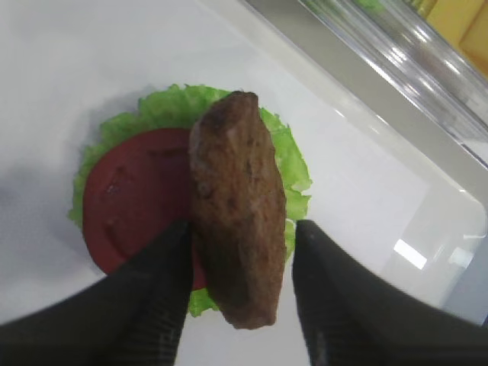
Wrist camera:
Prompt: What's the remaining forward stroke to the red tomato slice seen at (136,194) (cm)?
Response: 5.5 cm

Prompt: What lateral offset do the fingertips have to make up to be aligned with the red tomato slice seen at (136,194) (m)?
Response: left 0.051 m

